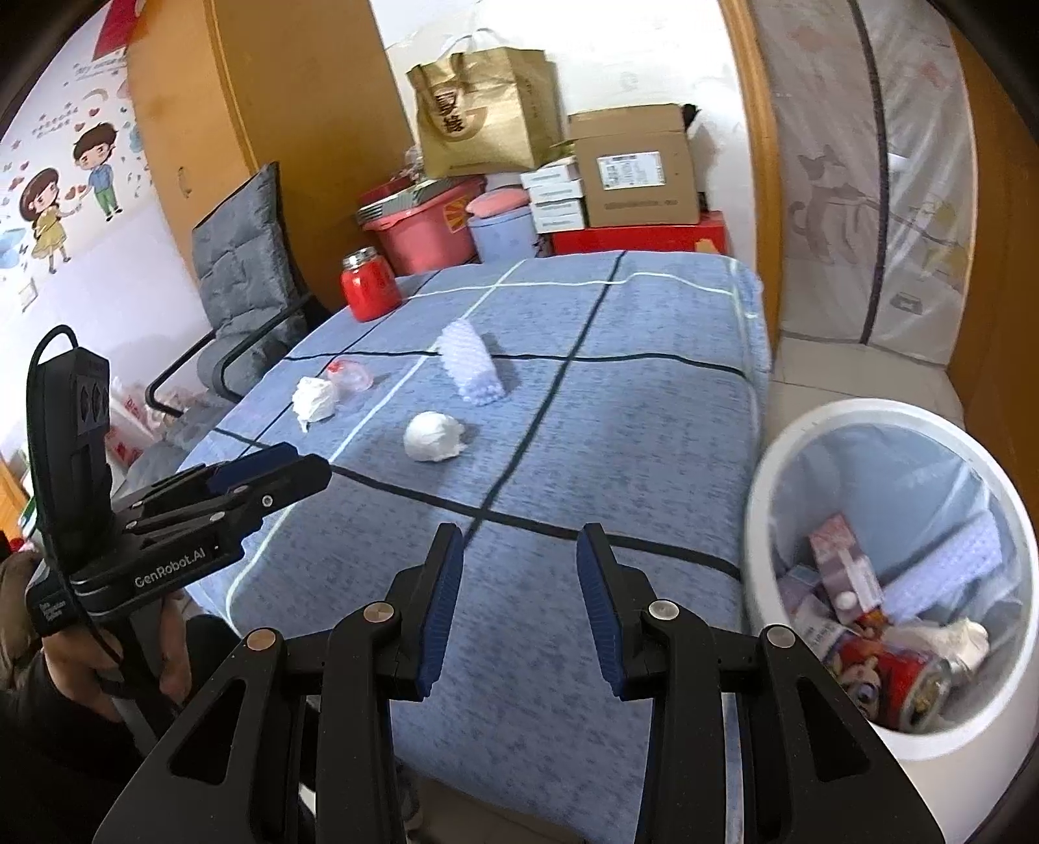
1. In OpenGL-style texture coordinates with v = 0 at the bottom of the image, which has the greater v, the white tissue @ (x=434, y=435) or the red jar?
The red jar.
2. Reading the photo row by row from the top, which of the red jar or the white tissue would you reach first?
The red jar.
